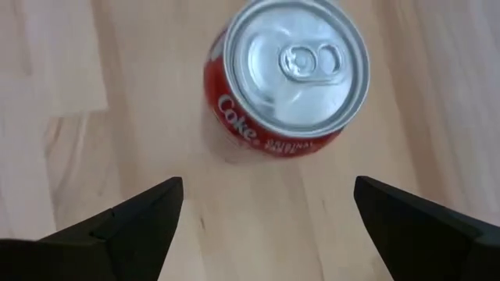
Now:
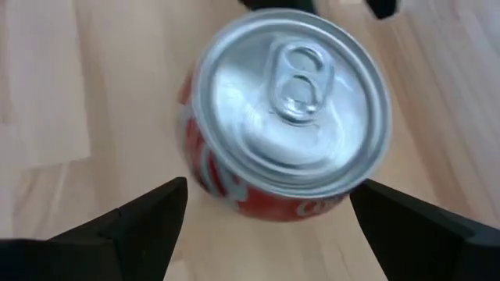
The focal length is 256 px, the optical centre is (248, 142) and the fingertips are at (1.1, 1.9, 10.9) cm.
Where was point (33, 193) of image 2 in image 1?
[60, 137]
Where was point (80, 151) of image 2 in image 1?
[97, 101]
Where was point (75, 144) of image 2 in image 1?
[93, 96]
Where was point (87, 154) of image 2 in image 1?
[105, 106]
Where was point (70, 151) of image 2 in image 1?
[89, 102]
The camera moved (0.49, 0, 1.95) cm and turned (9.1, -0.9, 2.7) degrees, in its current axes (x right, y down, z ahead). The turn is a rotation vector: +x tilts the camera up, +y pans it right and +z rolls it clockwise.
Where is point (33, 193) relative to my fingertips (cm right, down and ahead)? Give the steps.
In image 1: (60, 137)
Lens distortion: small
With the camera's turn undone = (60, 137) rotated by (-9.1, 0.9, -2.7) degrees = (65, 187)
Shift in x = 65 - 33 = 32 px
Pixels from centre = 65 - 248 = -183 px
Depth = (focal length * move right - pixels from centre * move ahead) / shift = (256 * 0.49 - (-183) * 1.95) / 32 = (125.44 - (-356.85)) / 32 = 482.29 / 32 = 15.1 cm
Right of the camera: about -12.9 cm
Down from the camera: about 3.1 cm
From the fingertips = (right, down, depth) - fingertips = (-12.9, 3.1, 15.1) - (1.1, 1.9, 10.9) = (-14.0, 1.2, 4.2) cm
Between the fingers? no
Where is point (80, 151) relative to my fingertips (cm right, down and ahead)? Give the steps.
In image 1: (97, 101)
Lens distortion: small
With the camera's turn undone = (97, 101) rotated by (-9.1, 0.9, -2.7) degrees = (103, 149)
Shift in x = 103 - 80 = 23 px
Pixels from centre = 103 - 248 = -145 px
Depth = (focal length * move right - pixels from centre * move ahead) / shift = (256 * 0.49 - (-145) * 1.95) / 23 = (125.44 - (-282.75)) / 23 = 408.19 / 23 = 17.7 cm
Right of the camera: about -11.8 cm
Down from the camera: about 0.6 cm
From the fingertips = (right, down, depth) - fingertips = (-11.8, 0.6, 17.7) - (1.1, 1.9, 10.9) = (-12.9, -1.3, 6.8) cm
Between the fingers? no
